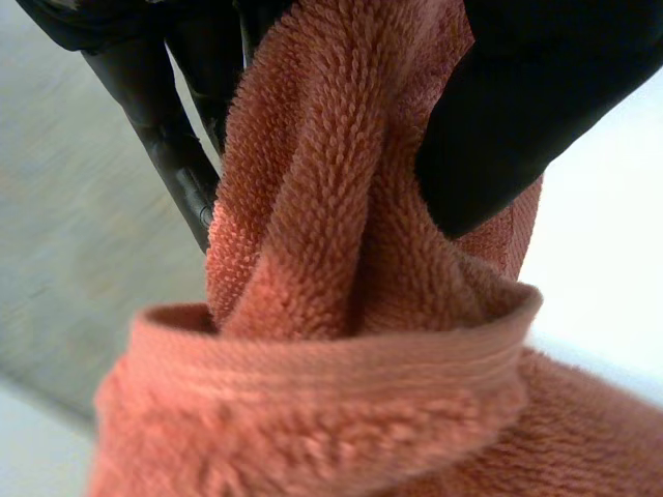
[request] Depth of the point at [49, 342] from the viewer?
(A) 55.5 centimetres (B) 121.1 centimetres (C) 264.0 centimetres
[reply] A
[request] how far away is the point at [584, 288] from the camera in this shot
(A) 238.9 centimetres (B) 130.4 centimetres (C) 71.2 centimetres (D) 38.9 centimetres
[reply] D
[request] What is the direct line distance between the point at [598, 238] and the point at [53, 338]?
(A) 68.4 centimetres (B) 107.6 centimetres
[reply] A
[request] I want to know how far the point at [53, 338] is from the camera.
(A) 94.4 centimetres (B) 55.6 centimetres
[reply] B
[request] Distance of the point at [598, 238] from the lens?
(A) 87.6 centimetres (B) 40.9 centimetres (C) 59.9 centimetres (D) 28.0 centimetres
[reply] B
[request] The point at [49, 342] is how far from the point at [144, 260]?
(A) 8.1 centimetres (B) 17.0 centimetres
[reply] B
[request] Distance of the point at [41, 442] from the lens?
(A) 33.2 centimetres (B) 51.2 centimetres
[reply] B
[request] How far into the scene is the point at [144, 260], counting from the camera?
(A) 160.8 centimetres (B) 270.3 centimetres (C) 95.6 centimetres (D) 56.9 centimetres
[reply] D
